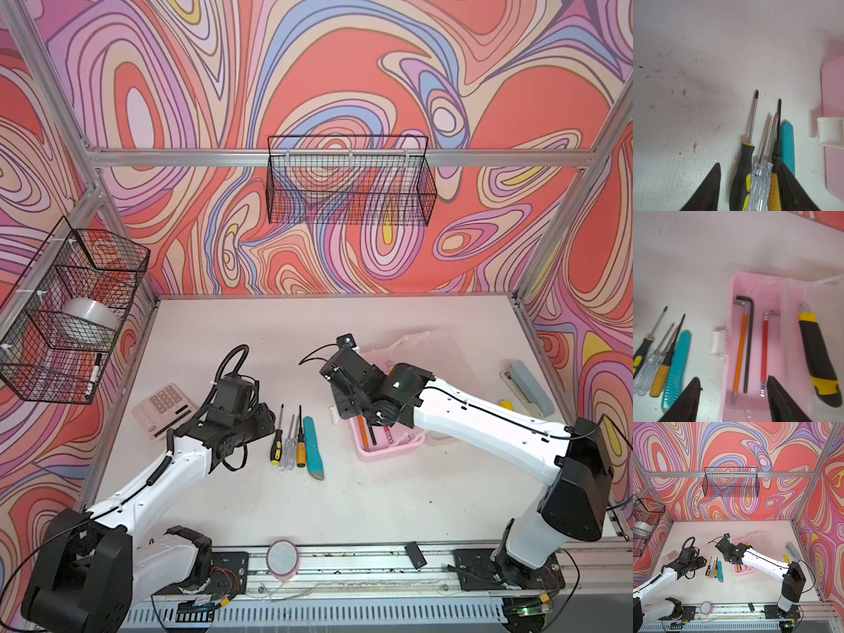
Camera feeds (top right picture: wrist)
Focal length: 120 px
how much to nudge the hand left or right for the screwdrivers seen at <743, 182>

left 0.2 inches

Need the vertical delta between the gripper's pointing axis and the screwdrivers seen at <743, 182> in gripper coordinates.
a) up 2.4 inches b) down 2.4 inches

b

Tool tip moves 0.7 inches along its heading. Still short of the screwdrivers seen at <743, 182> afterwards?
a) No b) Yes

b

